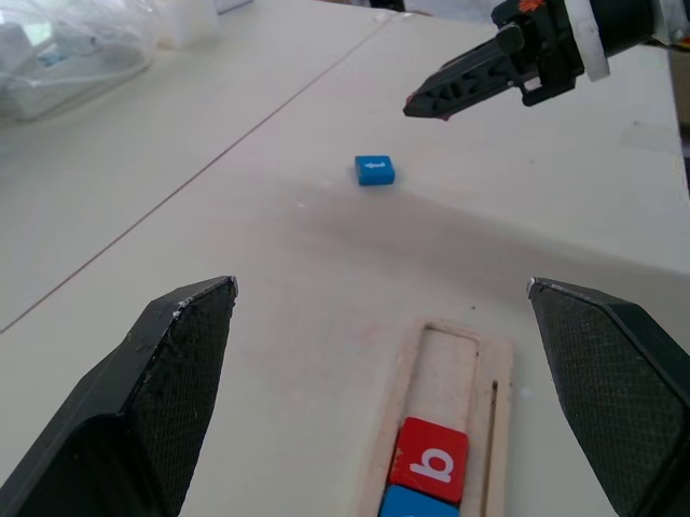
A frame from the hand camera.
the surface at x=464, y=95 depth value: 26 cm
more remote of the surface at x=415, y=388 and the surface at x=229, y=189: The surface at x=229, y=189
spatial distance the surface at x=648, y=336 to the surface at x=464, y=95: 22 cm
the surface at x=486, y=409 depth: 21 cm
farther from viewpoint the surface at x=153, y=252 vs the surface at x=442, y=181: The surface at x=442, y=181
sensor-to-surface at x=648, y=336 distance: 7 cm
3D distance between the surface at x=153, y=252 and the surface at x=442, y=181: 23 cm
